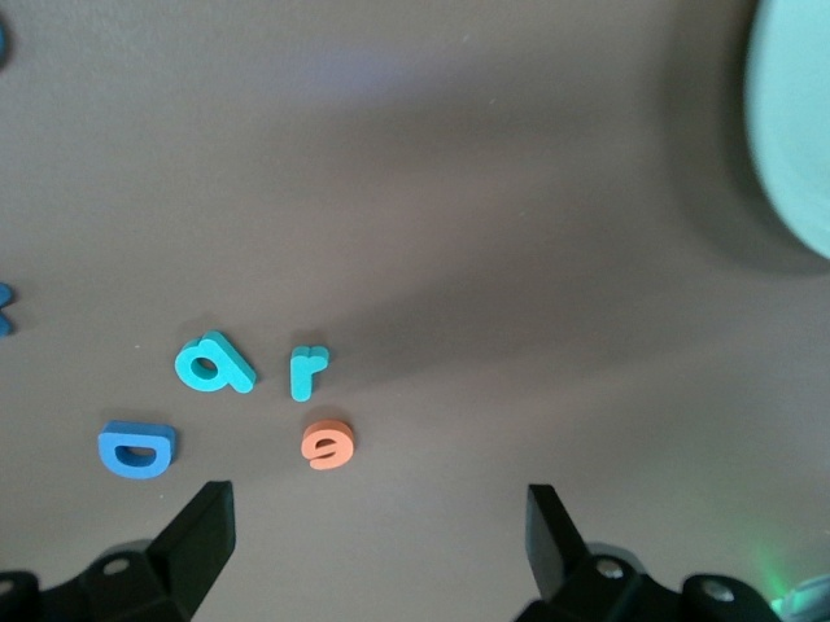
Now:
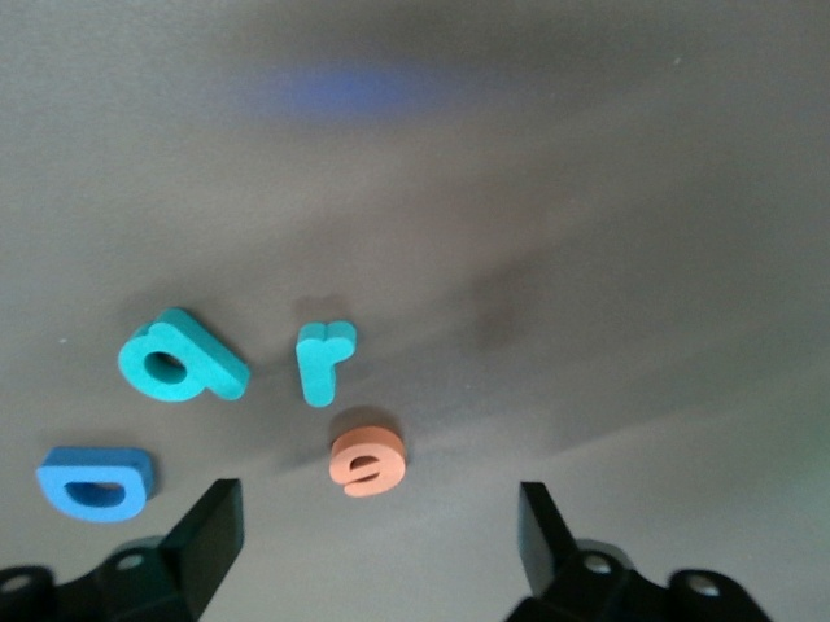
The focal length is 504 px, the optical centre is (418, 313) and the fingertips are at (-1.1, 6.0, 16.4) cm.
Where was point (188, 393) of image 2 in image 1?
[215, 386]
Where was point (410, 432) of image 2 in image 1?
[359, 424]
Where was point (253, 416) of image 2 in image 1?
[255, 405]
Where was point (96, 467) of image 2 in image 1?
[140, 435]
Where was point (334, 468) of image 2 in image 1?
[304, 446]
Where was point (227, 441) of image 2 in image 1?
[234, 421]
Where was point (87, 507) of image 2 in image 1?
[126, 465]
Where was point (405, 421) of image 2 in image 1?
[356, 417]
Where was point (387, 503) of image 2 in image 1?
[338, 475]
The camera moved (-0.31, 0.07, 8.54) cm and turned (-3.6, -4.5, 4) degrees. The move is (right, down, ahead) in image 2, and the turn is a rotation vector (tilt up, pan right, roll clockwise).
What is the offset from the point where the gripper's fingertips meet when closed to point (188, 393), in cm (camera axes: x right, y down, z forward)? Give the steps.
Same point in image 1: (215, 386)
Lens distortion: small
Without the rotation = (215, 386) rotated by (3.6, 4.5, -4) degrees = (265, 364)
Parallax in x = 265 − 188 = 77 px
Pixels from centre = 265 − 418 = -153 px
Depth = (focal length × move right − pixels from centre × move ahead) / parallax = (504 × (-0.31) − (-153) × 8.54) / 77 = (-156.24 − (-1306.62)) / 77 = 1150.38 / 77 = 14.9 cm
Right of the camera = (x − centre x) × depth / focal length = (188 − 418) × 14.9 / 504 = -6.8 cm
Down from the camera = (y − centre y) × depth / focal length = (393 − 313) × 14.9 / 504 = 2.4 cm
From the fingertips = (right, down, depth) − fingertips = (-6.8, 2.4, 14.9) − (-1.1, 6.0, 16.4) = (-5.7, -3.6, -1.5) cm
Is that point where the fingertips would close? no
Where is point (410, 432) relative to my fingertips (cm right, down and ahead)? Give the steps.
Same point in image 1: (359, 424)
Lens distortion: small
Without the rotation = (359, 424) rotated by (3.6, 4.5, -4) degrees = (406, 393)
Parallax in y = 393 − 432 = -39 px
Pixels from centre = 393 − 313 = 80 px
Depth = (focal length × move down − pixels from centre × move ahead) / parallax = (504 × 0.07 − 80 × 8.54) / (-39) = (35.28 − 683.2) / (-39) = -647.92 / (-39) = 16.6 cm
Right of the camera = (x − centre x) × depth / focal length = (410 − 418) × 16.6 / 504 = -0.3 cm
Down from the camera = (y − centre y) × depth / focal length = (432 − 313) × 16.6 / 504 = 3.9 cm
From the fingertips = (right, down, depth) − fingertips = (-0.3, 3.9, 16.6) − (-1.1, 6.0, 16.4) = (0.8, -2.1, 0.2) cm
Is that point where the fingertips would close? no
